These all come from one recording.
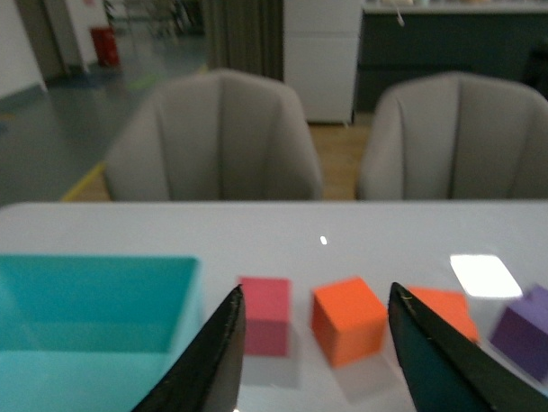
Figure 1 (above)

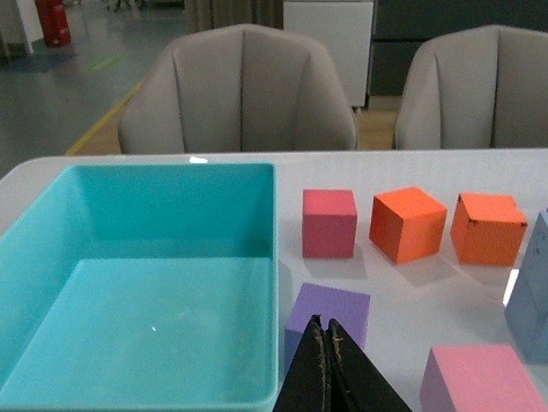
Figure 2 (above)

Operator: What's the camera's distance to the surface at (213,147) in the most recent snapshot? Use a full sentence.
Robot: From where the picture was taken, the surface at (213,147) in the most recent snapshot is about 98.8 centimeters away.
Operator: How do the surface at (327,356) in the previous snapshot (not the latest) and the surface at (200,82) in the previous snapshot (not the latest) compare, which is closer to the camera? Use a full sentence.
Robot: Of the surface at (327,356) in the previous snapshot (not the latest) and the surface at (200,82) in the previous snapshot (not the latest), the camera is closer to the surface at (327,356) in the previous snapshot (not the latest).
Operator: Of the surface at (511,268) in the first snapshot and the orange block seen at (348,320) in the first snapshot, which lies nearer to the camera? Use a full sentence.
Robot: Out of the surface at (511,268) in the first snapshot and the orange block seen at (348,320) in the first snapshot, closest to the camera is the orange block seen at (348,320) in the first snapshot.
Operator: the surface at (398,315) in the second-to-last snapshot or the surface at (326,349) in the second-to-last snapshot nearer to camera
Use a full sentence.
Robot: Looking at the surface at (398,315) in the second-to-last snapshot and the surface at (326,349) in the second-to-last snapshot, what sits nearer the lens is the surface at (398,315) in the second-to-last snapshot.
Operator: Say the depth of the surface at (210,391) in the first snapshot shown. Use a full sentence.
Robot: The estimated depth of the surface at (210,391) in the first snapshot shown from the camera is 6.5 centimeters.
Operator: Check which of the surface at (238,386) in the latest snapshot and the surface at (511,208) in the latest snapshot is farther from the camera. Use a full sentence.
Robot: Of the surface at (238,386) in the latest snapshot and the surface at (511,208) in the latest snapshot, the one with the larger depth is the surface at (511,208) in the latest snapshot.
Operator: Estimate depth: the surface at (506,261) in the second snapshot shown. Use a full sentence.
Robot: The surface at (506,261) in the second snapshot shown sits 50.8 centimeters from the camera.
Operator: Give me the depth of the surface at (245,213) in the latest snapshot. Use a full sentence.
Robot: The surface at (245,213) in the latest snapshot lies at roughly 54.5 centimeters from the camera.
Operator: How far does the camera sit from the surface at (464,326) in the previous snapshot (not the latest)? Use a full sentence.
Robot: The distance from the camera to the surface at (464,326) in the previous snapshot (not the latest) comes out to 34.2 centimeters.
